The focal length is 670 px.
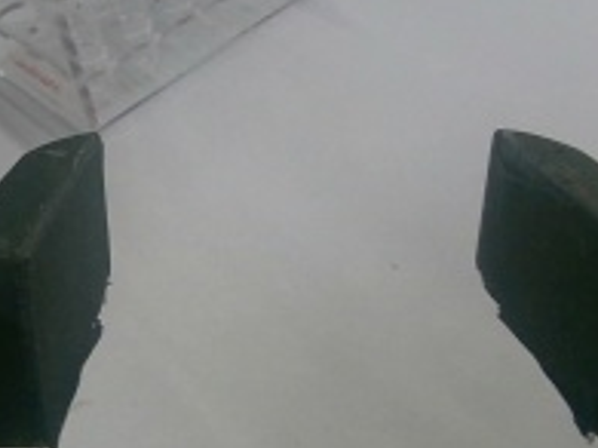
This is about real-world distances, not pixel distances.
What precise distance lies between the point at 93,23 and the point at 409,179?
13.6cm

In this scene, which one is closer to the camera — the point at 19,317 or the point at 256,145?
the point at 19,317

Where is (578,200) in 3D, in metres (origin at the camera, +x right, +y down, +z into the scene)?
(0.033, -0.003, 0.083)

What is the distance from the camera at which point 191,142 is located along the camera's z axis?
0.274 metres

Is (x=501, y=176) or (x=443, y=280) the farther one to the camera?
(x=443, y=280)

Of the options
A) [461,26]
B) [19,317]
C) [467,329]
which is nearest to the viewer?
[19,317]

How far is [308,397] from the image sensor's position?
0.669ft

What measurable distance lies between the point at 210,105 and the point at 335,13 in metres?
0.091

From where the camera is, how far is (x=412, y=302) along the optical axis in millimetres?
225

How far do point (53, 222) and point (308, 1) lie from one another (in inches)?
11.36

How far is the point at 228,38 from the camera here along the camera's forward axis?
315mm

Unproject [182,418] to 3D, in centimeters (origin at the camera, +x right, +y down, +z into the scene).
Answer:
(-3.5, 5.8, 20.0)

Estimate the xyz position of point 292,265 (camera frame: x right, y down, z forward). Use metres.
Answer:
(-0.003, 0.014, 0.235)

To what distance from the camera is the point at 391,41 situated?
318mm

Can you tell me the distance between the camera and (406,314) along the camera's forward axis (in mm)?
222

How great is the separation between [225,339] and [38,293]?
147 mm

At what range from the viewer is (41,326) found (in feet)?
0.241

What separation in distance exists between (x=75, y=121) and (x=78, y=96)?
0.020 meters

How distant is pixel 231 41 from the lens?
31.8cm

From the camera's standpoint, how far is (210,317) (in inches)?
8.73

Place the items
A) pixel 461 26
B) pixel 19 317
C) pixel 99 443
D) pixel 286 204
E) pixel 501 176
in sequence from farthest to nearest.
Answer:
pixel 461 26 → pixel 286 204 → pixel 99 443 → pixel 501 176 → pixel 19 317

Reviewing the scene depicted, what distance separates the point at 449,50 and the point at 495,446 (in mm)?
185

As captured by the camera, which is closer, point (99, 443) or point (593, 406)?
point (593, 406)
